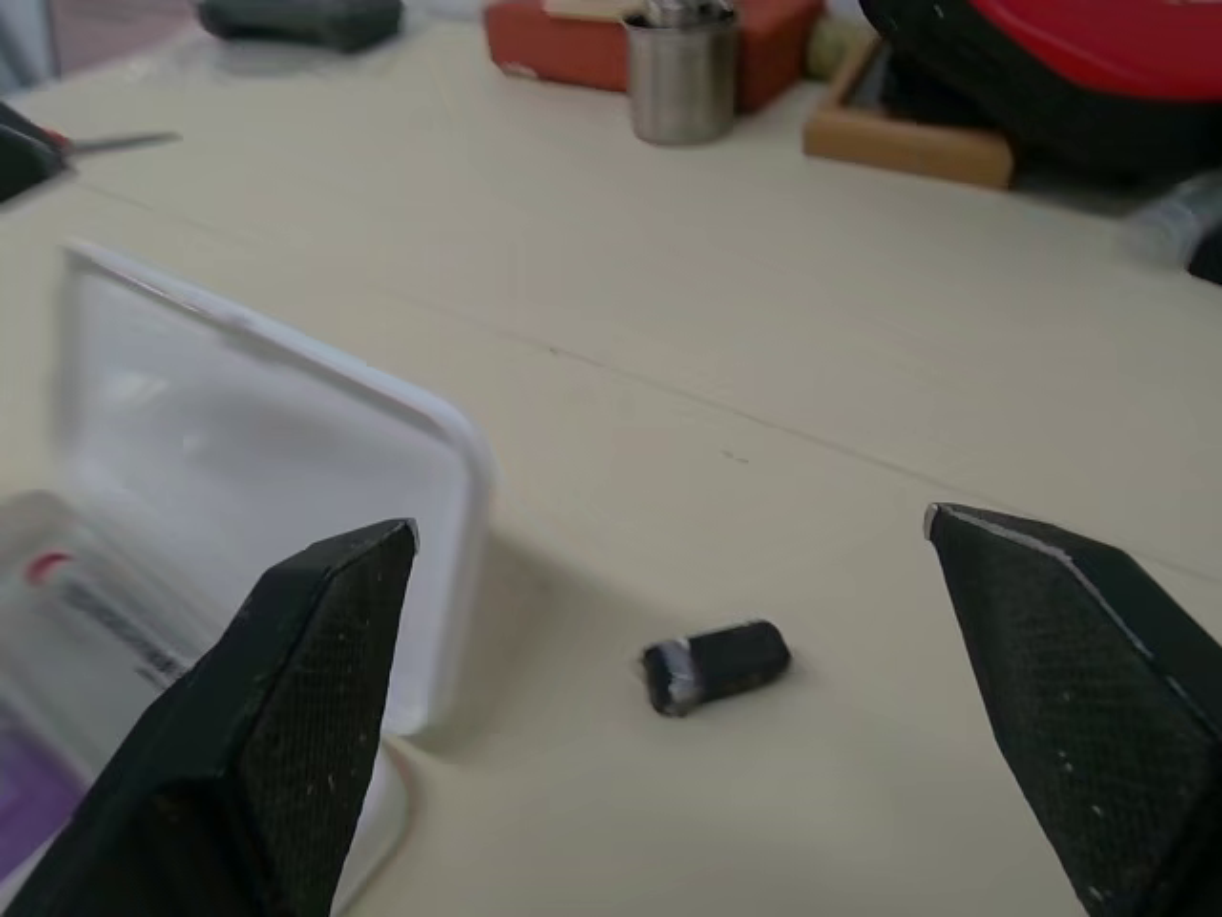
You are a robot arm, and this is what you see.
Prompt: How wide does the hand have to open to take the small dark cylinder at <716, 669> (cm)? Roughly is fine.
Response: That'd be about 2 cm.

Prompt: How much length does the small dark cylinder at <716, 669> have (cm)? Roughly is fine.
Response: 4 cm.

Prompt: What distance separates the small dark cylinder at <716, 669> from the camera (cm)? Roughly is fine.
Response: I'd say 21 cm.

